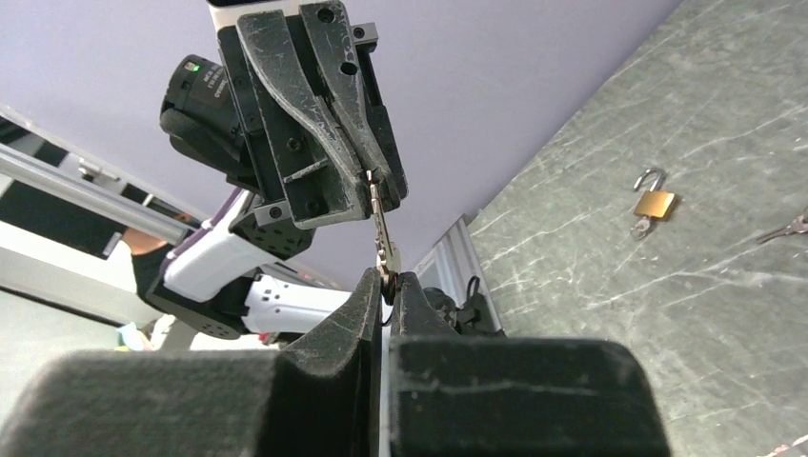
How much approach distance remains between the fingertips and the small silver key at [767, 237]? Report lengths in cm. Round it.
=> 15 cm or so.
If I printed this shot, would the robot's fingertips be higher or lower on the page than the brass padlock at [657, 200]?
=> The robot's fingertips are lower in the shot.
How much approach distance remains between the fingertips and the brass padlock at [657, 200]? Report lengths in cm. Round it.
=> 24 cm or so.
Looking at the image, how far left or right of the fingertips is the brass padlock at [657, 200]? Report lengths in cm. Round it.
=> About 28 cm to the right, I think.
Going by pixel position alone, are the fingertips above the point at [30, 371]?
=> Yes.
